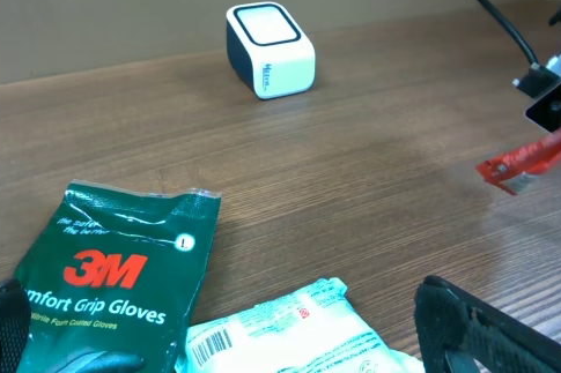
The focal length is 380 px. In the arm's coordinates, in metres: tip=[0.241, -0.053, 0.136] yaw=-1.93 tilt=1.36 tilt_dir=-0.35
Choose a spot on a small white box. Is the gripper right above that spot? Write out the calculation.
Small white box: pixel (271, 50)
Going straight down, the gripper lands: below the image
Gap right in the image ~ 0.054 m
Gap up in the image ~ 0.396 m
Image right, in the arm's axes = (cos(yaw), sin(yaw)) = (cos(-1.93), sin(-1.93)) = (-0.352, -0.936)
Image up, in the arm's axes = (-sin(yaw), cos(yaw)) = (0.936, -0.352)
Move = gap right * image right + gap up * image up = 0.054 * (-0.352, -0.936) + 0.396 * (0.936, -0.352) = (0.352, -0.190) m
Target = tip + move = (0.241, -0.053) + (0.352, -0.190) = (0.593, -0.243) m
Length of the move = sqrt(0.352**2 + (-0.190)**2) = 0.400 m
Lined up (within 0.02 m)? 0.400 >= 0.02, so no
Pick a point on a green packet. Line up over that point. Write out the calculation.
Green packet: pixel (111, 269)
Going straight down, the gripper lands: below the image
Gap right in the image ~ -0.080 m
Gap up in the image ~ 0.106 m
Image right, in the arm's axes = (cos(yaw), sin(yaw)) = (cos(-1.93), sin(-1.93)) = (-0.352, -0.936)
Image up, in the arm's axes = (-sin(yaw), cos(yaw)) = (0.936, -0.352)
Move = gap right * image right + gap up * image up = -0.080 * (-0.352, -0.936) + 0.106 * (0.936, -0.352) = (0.127, 0.038) m
Target = tip + move = (0.241, -0.053) + (0.127, 0.038) = (0.368, -0.015) m
Length of the move = sqrt(0.127**2 + 0.038**2) = 0.133 m
Lined up before the move (within 0.02 m)? 0.133 >= 0.02, so no
